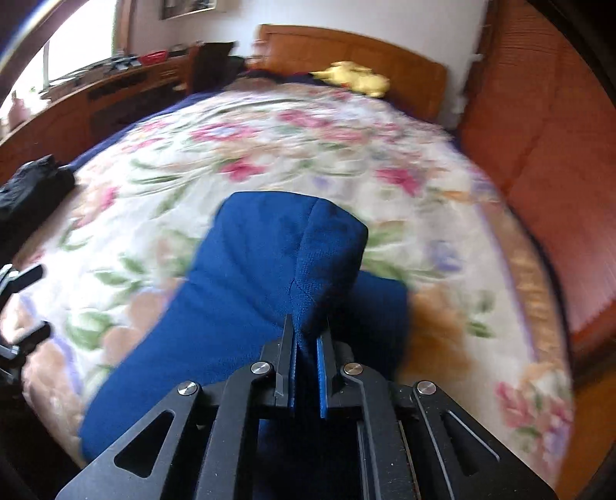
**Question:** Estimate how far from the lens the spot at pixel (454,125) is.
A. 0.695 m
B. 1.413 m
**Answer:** B

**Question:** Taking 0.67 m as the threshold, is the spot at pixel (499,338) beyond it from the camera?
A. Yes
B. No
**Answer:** B

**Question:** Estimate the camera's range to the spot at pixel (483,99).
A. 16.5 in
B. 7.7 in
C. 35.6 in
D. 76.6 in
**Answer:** C

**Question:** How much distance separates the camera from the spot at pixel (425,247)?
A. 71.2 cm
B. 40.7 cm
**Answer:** B

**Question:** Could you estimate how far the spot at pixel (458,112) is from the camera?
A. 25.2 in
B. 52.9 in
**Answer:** B

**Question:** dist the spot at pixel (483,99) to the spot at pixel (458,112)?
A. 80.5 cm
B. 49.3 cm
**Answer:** B

